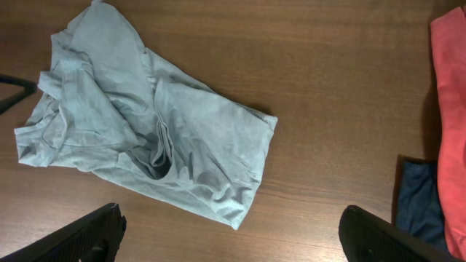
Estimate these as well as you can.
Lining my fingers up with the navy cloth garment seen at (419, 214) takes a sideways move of 29.9 centimetres to the right.
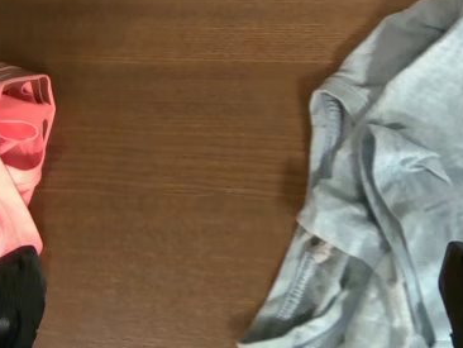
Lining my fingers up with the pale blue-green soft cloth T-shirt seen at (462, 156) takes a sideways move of 15.0 centimetres to the right.
